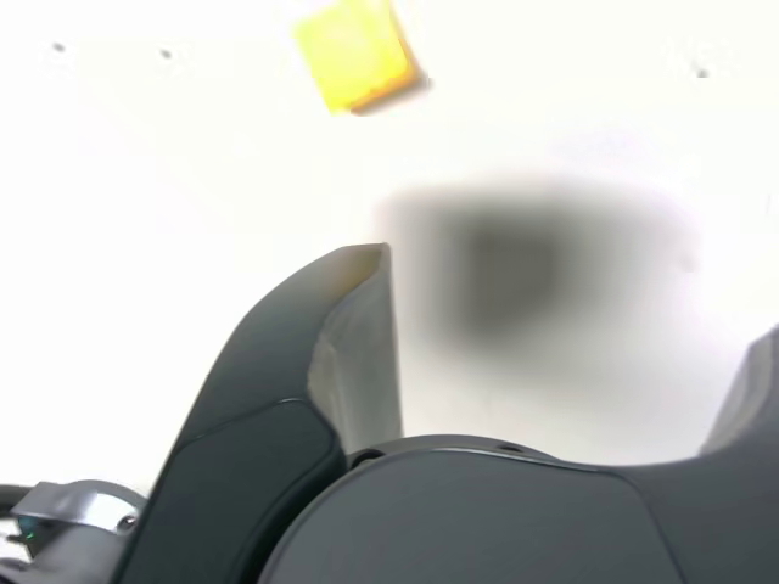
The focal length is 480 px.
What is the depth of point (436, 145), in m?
0.243
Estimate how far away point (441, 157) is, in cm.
24.5
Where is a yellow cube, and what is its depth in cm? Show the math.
Location: (353, 45)
Opposite edges: (312, 70), (398, 33)
Size in the image = sqrt((398 - 312)^2 + (70 - 33)^2) = 94 px
Actual size ≈ 3.9 cm
Depth = focal length * actual size / size in the image = 480 * 3.9 / 94 = 19.9 cm
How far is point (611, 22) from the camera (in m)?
0.211
